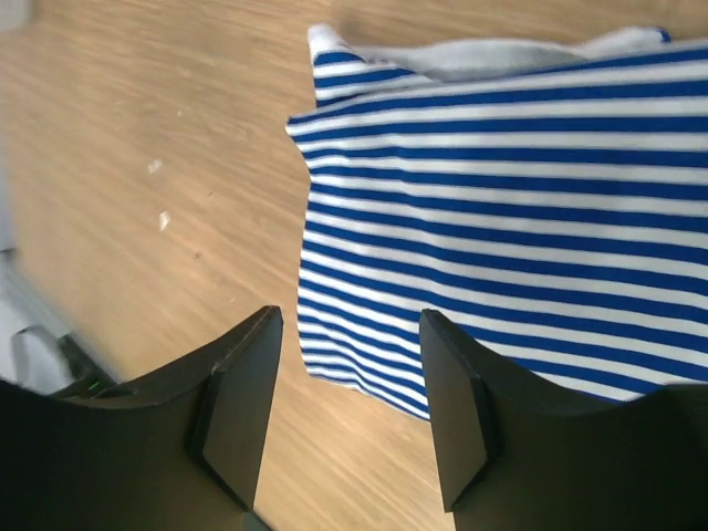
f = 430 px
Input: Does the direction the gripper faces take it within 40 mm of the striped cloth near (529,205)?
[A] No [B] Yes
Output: [A] No
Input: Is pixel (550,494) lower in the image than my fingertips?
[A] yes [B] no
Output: [A] yes
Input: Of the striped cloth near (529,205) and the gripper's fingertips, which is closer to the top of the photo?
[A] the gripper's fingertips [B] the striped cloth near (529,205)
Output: [B] the striped cloth near (529,205)
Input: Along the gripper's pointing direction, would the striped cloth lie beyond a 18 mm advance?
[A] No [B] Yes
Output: [B] Yes
